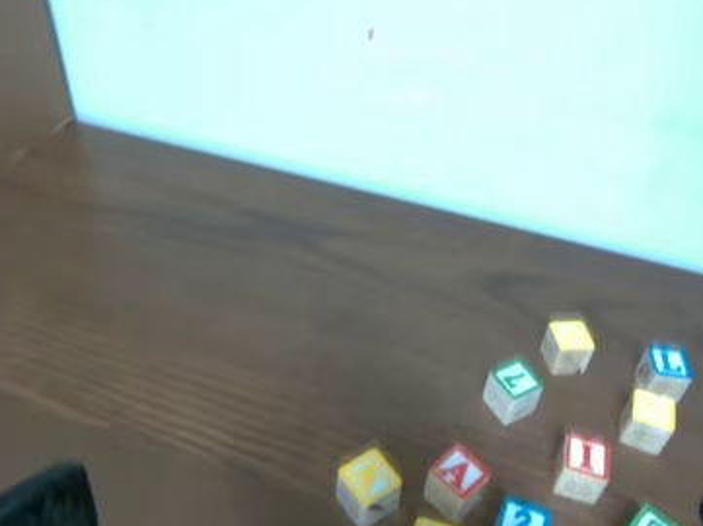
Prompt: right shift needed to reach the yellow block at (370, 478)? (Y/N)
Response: N.

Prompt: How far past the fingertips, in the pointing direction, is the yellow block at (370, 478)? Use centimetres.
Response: 22.3 centimetres.

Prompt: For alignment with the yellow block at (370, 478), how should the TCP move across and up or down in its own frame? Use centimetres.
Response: Left: 1.4 centimetres, down: 21.0 centimetres.

